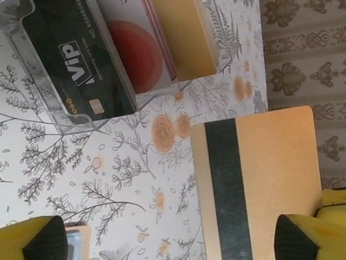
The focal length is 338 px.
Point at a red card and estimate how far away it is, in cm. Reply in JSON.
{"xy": [136, 29], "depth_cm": 21.5}
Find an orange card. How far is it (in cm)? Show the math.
Pixel: (178, 12)
Edge pixels: (159, 17), (202, 3)
Size in pixels = sqrt((202 - 159)^2 + (17 - 3)^2) = 45 px
Physical size: about 2.9 cm
Depth = focal length * physical size / size in pixels = 338 * 2.9 / 45 = 21.8 cm
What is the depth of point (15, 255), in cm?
6.8
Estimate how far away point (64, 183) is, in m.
0.243
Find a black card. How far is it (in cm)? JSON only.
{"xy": [79, 58], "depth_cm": 21.9}
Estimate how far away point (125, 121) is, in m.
0.302
